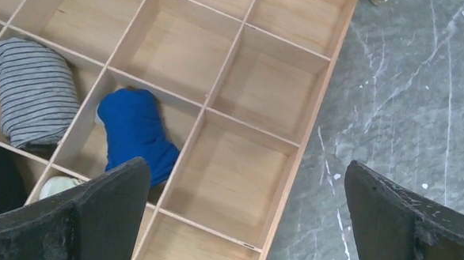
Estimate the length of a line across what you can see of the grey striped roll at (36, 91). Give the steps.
Real size ≈ 10.7 cm
Edge pixels: (29, 41), (44, 145)
Apparent size = √((44 - 29)² + (145 - 41)²) = 105 px
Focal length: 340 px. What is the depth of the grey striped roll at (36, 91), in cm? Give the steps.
Depth = focal length · real size / apparent size = 340 · 10.7 / 105 = 34.6 cm
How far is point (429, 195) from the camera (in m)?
0.414
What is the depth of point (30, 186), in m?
0.351
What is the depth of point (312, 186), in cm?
39.7
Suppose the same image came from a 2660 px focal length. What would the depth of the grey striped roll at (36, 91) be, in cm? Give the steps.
Depth = focal length · real size / apparent size = 2660 · 10.7 / 105 = 271.1 cm
